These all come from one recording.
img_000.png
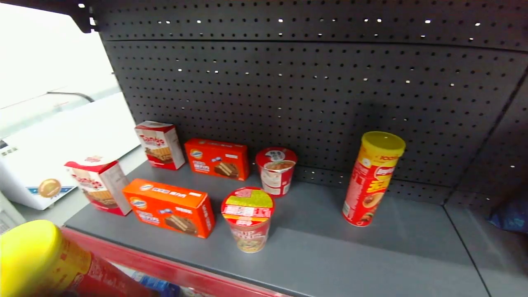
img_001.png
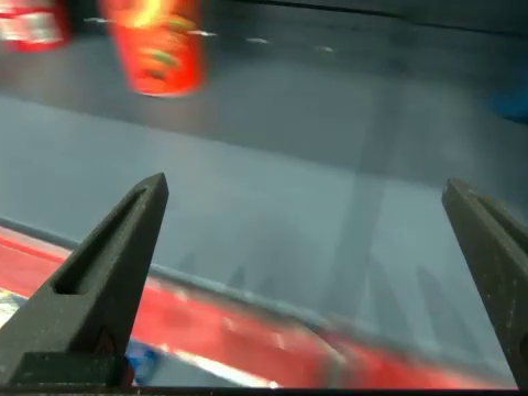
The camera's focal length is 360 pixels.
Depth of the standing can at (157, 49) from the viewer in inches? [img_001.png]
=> Depth: 12.6 in.
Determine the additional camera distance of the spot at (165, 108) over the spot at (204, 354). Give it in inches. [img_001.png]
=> Estimated 4.9 in.
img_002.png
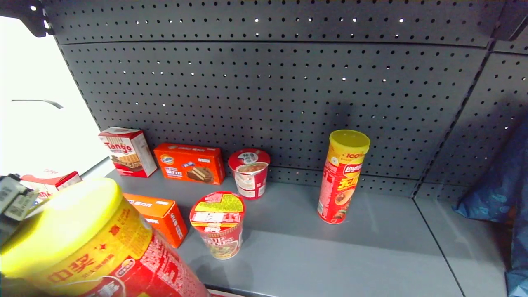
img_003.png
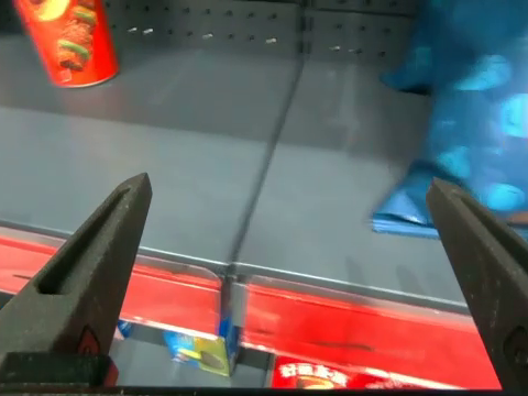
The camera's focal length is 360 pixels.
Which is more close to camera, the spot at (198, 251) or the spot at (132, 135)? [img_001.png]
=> The spot at (198, 251) is the nearer one.
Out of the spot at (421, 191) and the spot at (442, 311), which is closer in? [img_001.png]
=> That's the spot at (442, 311).
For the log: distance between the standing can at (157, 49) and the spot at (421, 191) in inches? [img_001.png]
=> Approximately 9.9 in.
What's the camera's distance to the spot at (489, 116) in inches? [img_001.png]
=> Its depth is about 12.4 in.
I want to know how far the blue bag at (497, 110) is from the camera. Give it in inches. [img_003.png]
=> Approximately 7.2 in.
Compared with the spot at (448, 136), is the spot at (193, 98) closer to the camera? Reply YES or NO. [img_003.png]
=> NO.
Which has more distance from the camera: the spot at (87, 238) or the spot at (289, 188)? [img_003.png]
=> The spot at (289, 188) lies farther out.
